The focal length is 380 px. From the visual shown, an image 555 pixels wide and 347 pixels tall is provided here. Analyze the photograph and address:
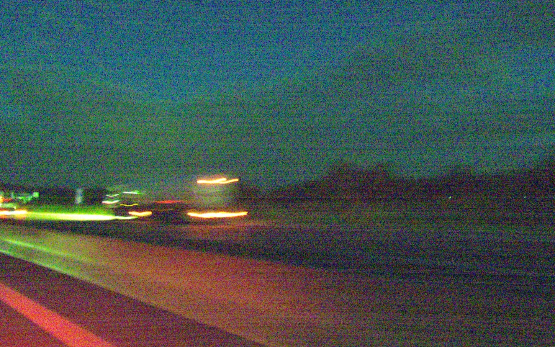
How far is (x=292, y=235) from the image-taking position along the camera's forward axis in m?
17.5

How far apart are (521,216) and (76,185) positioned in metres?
57.0

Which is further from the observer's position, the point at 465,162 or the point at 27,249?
the point at 465,162

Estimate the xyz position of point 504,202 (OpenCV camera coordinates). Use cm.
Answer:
(1438, 181, 2384)

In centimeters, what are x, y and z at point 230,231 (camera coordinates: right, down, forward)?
(-257, 305, 2067)

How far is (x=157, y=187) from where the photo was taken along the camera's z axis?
28.7 metres

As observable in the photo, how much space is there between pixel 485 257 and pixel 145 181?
1039 inches

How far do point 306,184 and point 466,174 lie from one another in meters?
17.2

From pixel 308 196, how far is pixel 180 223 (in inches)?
714

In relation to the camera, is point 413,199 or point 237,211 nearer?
point 237,211

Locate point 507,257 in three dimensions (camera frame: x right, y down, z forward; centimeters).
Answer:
(625, 222, 1016)

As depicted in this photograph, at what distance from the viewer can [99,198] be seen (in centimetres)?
7495

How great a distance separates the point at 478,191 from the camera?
27813 mm

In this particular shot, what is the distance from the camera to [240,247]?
13.3m

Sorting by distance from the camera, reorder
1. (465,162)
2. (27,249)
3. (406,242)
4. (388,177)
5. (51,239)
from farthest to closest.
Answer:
1. (388,177)
2. (465,162)
3. (406,242)
4. (27,249)
5. (51,239)

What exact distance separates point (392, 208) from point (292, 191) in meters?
14.9

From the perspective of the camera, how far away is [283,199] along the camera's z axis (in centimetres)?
4156

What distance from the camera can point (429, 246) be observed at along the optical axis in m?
12.9

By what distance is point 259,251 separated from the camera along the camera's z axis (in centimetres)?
1228

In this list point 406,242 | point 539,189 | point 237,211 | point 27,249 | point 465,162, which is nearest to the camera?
point 27,249

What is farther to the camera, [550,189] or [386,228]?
[550,189]

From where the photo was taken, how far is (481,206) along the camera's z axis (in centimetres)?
2378

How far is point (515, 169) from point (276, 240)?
2179cm
